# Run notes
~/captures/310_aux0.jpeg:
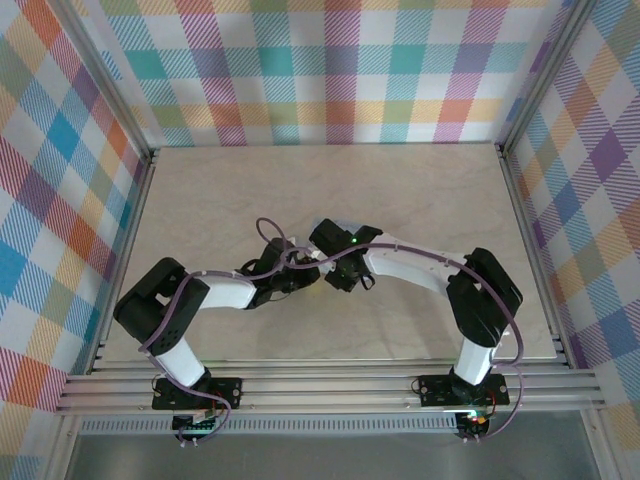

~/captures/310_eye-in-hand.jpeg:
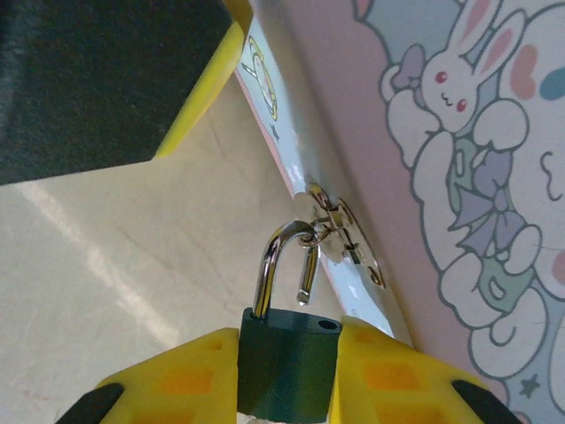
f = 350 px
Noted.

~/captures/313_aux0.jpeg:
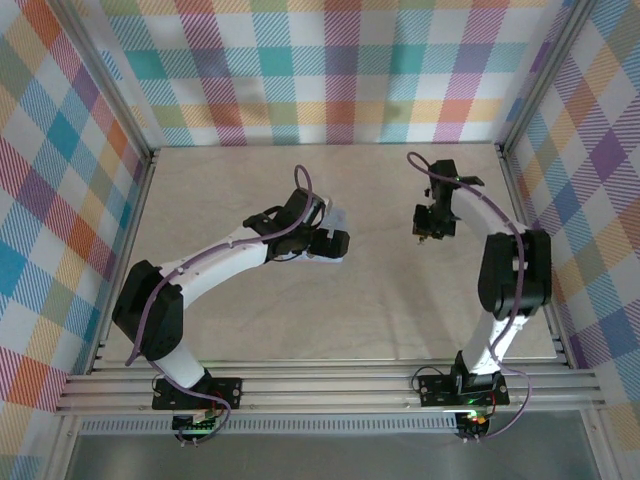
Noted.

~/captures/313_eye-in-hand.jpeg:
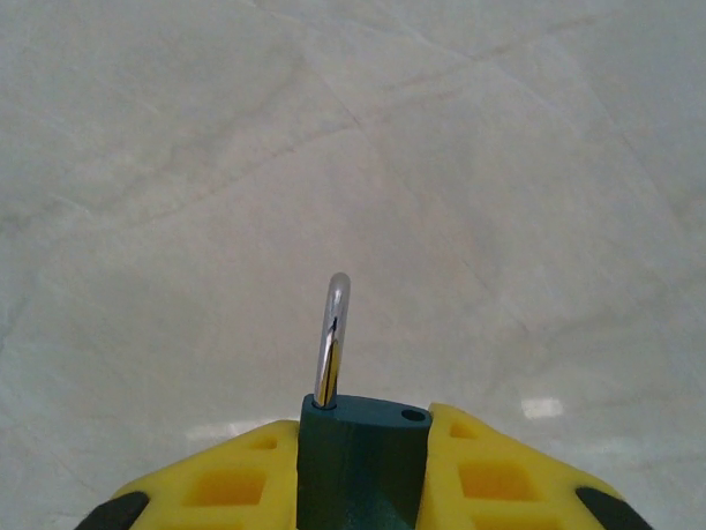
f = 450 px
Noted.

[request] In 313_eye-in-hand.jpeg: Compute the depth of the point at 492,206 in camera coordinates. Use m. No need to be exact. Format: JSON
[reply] {"estimate_m": 0.14}
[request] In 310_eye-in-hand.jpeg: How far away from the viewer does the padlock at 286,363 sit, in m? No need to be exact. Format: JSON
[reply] {"estimate_m": 0.08}
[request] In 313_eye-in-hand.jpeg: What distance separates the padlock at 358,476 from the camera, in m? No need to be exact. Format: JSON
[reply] {"estimate_m": 0.07}
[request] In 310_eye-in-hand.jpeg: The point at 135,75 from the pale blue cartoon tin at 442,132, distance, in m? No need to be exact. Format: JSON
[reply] {"estimate_m": 0.06}
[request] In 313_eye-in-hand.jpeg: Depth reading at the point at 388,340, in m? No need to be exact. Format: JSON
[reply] {"estimate_m": 0.16}
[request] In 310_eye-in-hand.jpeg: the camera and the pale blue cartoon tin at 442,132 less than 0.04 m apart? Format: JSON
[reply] {"estimate": false}
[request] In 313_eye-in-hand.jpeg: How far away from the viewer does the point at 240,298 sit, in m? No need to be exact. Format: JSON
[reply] {"estimate_m": 0.16}
